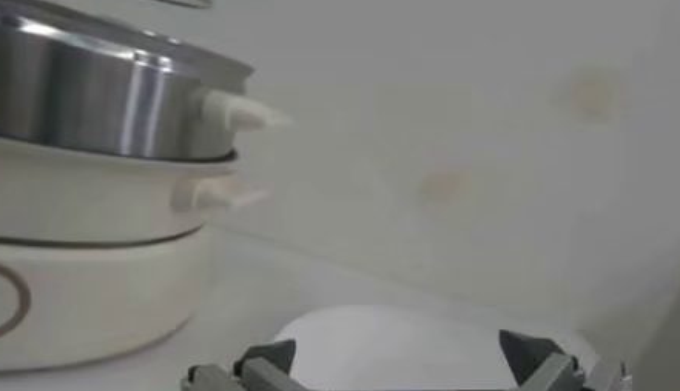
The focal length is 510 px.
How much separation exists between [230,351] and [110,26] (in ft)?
0.840

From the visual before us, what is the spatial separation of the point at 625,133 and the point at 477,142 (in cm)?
20.2

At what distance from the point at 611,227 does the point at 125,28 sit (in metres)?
0.645

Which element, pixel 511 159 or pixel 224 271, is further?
pixel 511 159

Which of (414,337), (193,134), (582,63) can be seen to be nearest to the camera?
(193,134)

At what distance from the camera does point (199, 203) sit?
35.4 centimetres

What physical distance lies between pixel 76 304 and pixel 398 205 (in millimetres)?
456

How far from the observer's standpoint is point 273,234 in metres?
0.723

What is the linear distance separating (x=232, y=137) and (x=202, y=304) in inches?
7.14

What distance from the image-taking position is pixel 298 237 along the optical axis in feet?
2.363

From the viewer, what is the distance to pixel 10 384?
319mm

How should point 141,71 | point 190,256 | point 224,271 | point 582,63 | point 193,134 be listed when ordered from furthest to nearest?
1. point 582,63
2. point 224,271
3. point 190,256
4. point 193,134
5. point 141,71

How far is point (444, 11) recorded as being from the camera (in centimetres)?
67.2

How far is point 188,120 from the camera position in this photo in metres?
0.345

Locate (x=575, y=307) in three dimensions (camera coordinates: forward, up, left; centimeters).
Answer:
(70.1, -16.1, -34.1)

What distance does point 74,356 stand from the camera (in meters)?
0.338

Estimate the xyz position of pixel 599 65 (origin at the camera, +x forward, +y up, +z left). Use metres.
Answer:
(0.662, 0.174, -0.345)

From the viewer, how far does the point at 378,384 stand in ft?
1.365

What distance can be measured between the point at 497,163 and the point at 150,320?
1.610 feet

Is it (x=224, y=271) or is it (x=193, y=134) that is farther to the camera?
(x=224, y=271)

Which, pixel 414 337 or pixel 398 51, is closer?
pixel 414 337

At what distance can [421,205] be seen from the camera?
0.702 m

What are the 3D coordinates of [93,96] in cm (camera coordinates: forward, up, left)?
(29.5, 5.5, 13.6)
